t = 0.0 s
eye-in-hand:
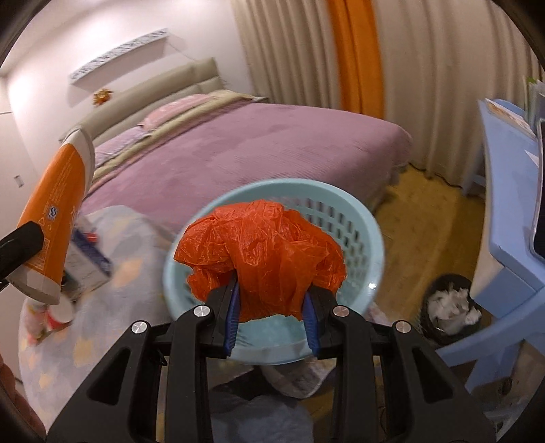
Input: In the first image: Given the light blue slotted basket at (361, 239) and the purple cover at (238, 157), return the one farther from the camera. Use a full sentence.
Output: Between the light blue slotted basket at (361, 239) and the purple cover at (238, 157), the one lying at greater depth is the purple cover.
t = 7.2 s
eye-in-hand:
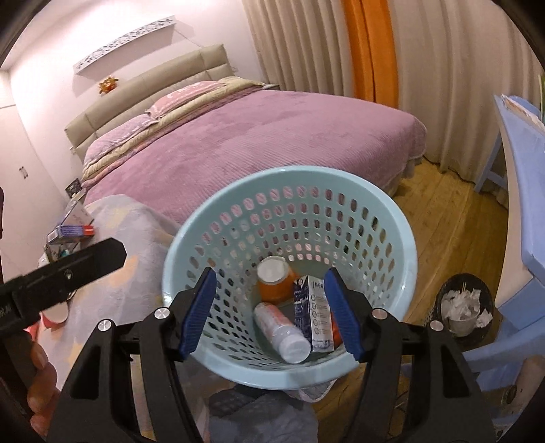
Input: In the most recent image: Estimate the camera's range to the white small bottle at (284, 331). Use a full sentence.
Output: Seen from the camera, the white small bottle at (284, 331) lies at a depth of 258 mm.
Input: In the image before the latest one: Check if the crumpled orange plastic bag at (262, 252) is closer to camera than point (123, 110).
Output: yes
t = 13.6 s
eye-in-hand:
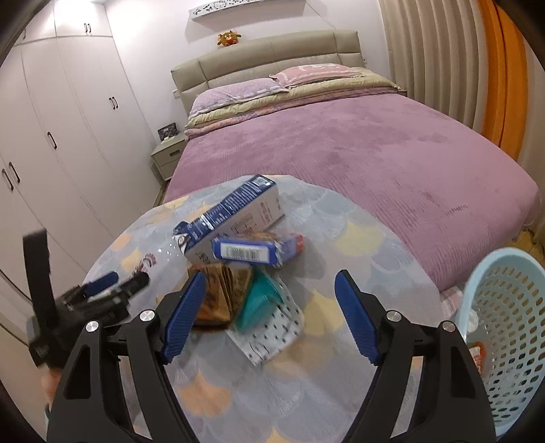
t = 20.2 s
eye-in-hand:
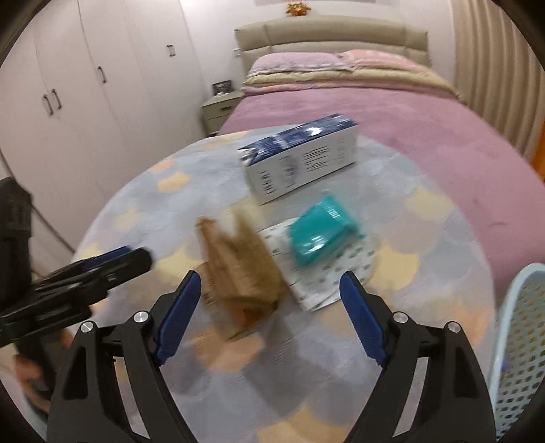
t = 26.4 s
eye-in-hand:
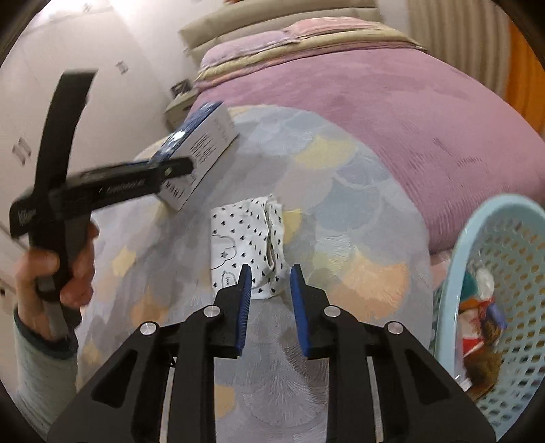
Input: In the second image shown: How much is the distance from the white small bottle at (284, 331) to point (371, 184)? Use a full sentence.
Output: Point (371, 184) lies at a distance from the white small bottle at (284, 331) of about 220 mm.
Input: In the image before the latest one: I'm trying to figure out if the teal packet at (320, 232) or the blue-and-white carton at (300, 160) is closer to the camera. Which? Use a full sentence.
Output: Looking at the teal packet at (320, 232) and the blue-and-white carton at (300, 160), the camera sits closer to the teal packet.
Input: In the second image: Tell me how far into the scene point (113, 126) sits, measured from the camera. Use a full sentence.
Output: By my estimate, point (113, 126) is 1421 mm from the camera.
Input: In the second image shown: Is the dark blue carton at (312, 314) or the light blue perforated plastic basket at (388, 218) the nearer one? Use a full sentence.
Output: The dark blue carton at (312, 314) and the light blue perforated plastic basket at (388, 218) differ in depth, and the closer of them is the light blue perforated plastic basket.
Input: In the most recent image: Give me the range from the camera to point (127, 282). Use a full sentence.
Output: From where the picture was taken, point (127, 282) is about 192 mm away.
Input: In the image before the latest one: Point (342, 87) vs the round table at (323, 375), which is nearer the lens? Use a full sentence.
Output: Of point (342, 87) and the round table at (323, 375), the one in front from the camera's view is the round table at (323, 375).
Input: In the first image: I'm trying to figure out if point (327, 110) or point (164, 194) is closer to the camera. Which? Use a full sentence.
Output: Between point (327, 110) and point (164, 194), the one closer to the camera is point (164, 194).
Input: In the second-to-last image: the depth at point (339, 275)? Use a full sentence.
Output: From where the picture was taken, point (339, 275) is about 159 mm away.
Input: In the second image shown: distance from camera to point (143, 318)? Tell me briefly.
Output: Looking through the camera, point (143, 318) is about 164 mm away.
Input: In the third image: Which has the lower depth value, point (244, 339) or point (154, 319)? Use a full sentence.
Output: Between point (244, 339) and point (154, 319), the one closer to the camera is point (154, 319).
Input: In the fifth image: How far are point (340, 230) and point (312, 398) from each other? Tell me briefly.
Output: From point (340, 230) to point (312, 398) it is 120 mm.
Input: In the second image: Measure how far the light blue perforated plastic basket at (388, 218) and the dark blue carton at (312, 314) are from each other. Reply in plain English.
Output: Straight-line distance, the light blue perforated plastic basket at (388, 218) to the dark blue carton at (312, 314): 182 mm.
